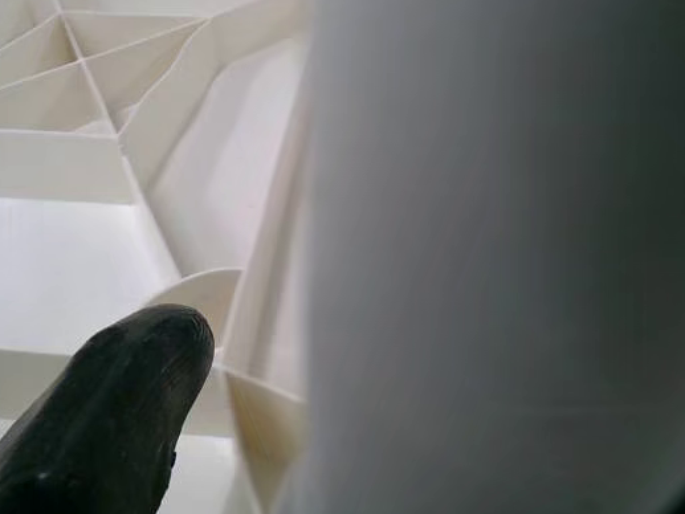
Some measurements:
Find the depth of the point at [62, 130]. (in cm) 25.7 centimetres.
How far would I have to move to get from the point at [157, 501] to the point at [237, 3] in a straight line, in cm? 37.6 centimetres.
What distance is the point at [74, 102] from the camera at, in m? 0.267 metres.
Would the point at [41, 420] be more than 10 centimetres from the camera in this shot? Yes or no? No.
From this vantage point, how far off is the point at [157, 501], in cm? 6.8 centimetres.
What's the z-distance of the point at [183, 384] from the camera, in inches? 3.2 inches.
